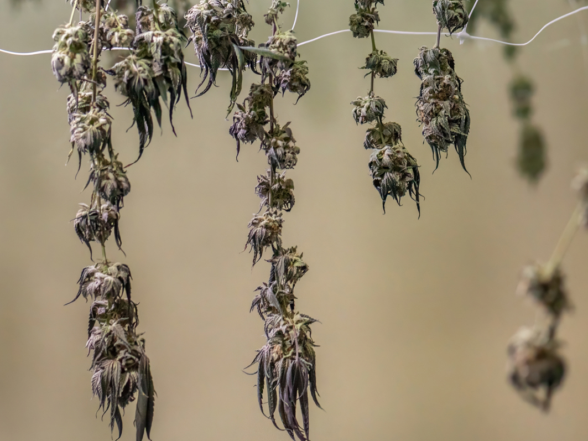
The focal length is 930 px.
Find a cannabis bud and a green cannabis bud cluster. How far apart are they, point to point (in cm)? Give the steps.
Cannabis bud: pixel (441, 103), depth ≈ 59.7 cm
Green cannabis bud cluster: pixel (267, 235), depth ≈ 59.6 cm
Offset in the image plane ≈ 14.0 cm
Depth offset = 59.7 - 59.6 = 0.1 cm
Straight-line distance = sqrt(offset in the image plane^2 + depth offset^2) = sqrt(14.0^2 + 0.1^2) = 14.0 cm
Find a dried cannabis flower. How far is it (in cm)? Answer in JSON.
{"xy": [116, 346], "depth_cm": 57.6}
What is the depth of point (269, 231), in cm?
59.6
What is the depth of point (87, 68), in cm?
55.5
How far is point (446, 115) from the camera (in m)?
0.593
